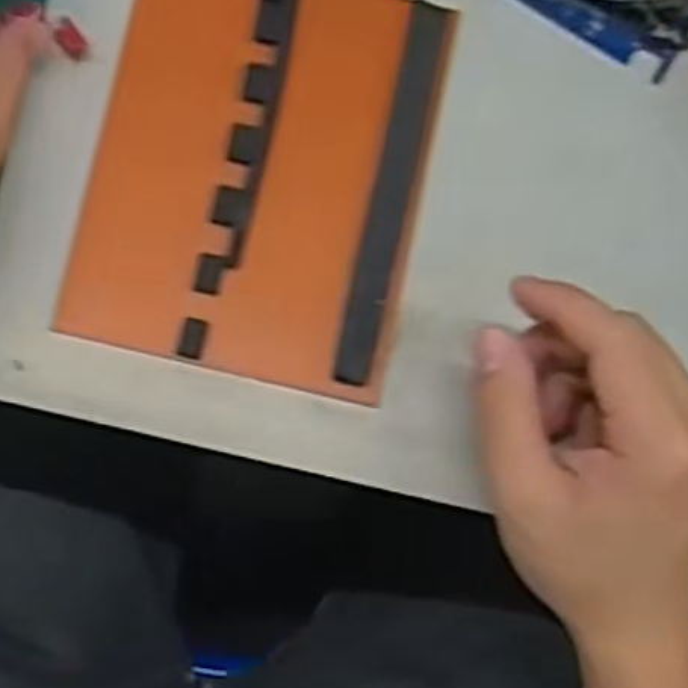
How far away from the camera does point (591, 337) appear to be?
1.220 feet

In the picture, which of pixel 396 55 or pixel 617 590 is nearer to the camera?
pixel 617 590

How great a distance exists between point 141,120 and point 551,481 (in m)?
0.216

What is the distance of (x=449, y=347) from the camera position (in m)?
0.435

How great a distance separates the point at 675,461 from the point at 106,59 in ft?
0.897

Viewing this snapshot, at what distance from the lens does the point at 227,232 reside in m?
0.434

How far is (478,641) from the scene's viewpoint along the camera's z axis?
59.7 centimetres

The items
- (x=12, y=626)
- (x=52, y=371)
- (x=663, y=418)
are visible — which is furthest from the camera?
(x=12, y=626)

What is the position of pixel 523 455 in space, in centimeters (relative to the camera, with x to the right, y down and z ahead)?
(6.4, 4.0, 38.2)

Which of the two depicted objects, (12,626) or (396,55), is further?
(12,626)

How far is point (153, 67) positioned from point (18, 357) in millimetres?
131

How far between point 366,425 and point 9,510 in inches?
8.81

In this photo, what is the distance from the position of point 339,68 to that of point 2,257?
0.159m

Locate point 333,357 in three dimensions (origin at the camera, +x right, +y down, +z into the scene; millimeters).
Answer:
(-5, 6, 429)

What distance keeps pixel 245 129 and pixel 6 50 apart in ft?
0.315

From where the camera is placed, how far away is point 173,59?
1.475 ft

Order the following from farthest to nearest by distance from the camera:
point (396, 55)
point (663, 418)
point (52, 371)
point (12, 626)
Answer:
point (12, 626), point (396, 55), point (52, 371), point (663, 418)

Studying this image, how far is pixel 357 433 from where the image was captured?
0.420 m

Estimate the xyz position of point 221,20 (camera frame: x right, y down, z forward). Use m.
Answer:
(-0.051, -0.130, 0.455)

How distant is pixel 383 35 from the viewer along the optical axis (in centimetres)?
46.2

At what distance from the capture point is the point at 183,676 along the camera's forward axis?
0.566m

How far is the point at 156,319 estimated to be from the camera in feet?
1.398

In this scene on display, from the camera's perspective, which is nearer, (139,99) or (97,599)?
(139,99)
